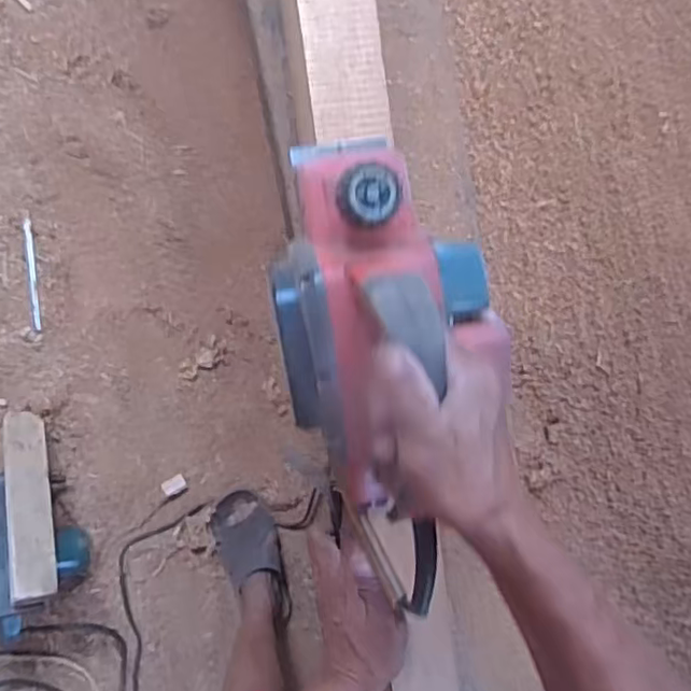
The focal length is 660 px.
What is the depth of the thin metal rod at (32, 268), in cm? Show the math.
Endpoints: (26, 217), (37, 333)
Actual size ≈ 21.3 cm
Size in the image = √((37 - 26)² + (333 - 217)²) = 117 px
Depth = focal length · actual size / size in the image = 660 · 21.3 / 117 = 120.2 cm
